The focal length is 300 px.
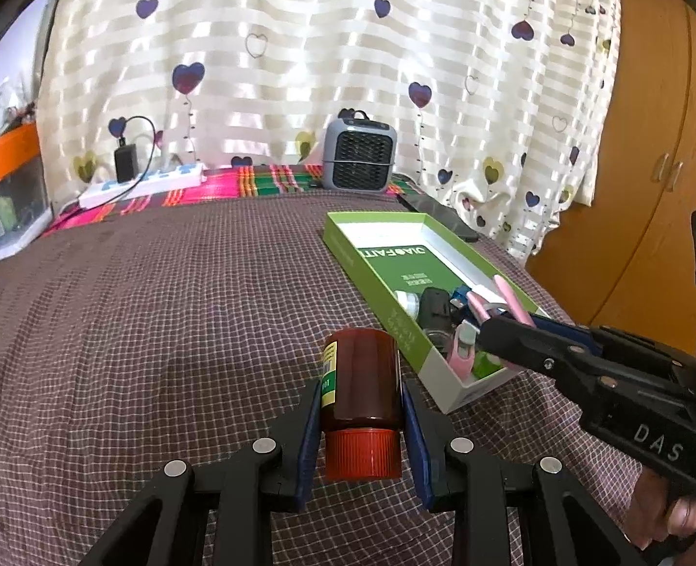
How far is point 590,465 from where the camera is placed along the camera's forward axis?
0.476 feet

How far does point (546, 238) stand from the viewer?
86.0 cm

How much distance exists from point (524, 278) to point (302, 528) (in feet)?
1.233

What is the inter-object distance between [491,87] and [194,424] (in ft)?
2.661

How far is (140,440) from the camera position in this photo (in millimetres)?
132

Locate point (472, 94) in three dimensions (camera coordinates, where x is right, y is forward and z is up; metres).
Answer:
(0.283, 0.559, 0.449)

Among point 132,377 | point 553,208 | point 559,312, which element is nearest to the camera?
point 132,377

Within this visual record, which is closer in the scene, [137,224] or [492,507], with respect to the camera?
[492,507]

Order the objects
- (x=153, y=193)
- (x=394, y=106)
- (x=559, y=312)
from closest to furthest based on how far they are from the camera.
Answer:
(x=559, y=312) < (x=153, y=193) < (x=394, y=106)

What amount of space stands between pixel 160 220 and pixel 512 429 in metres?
0.453

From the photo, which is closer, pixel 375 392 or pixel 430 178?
pixel 375 392

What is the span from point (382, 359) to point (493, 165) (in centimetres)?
75.7

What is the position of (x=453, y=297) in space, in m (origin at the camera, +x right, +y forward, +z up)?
(0.095, 0.259, -0.012)

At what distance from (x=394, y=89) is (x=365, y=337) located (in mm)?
624

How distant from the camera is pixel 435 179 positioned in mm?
699

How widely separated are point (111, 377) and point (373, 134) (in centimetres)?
44.8

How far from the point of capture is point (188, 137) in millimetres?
475

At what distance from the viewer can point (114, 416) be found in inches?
5.43

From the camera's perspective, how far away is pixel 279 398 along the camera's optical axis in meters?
0.180

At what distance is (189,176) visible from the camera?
0.440m

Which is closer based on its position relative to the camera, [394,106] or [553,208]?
[394,106]

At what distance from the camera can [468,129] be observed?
62.4 centimetres

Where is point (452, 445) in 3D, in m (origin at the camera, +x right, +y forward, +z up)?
(0.029, 0.071, -0.045)
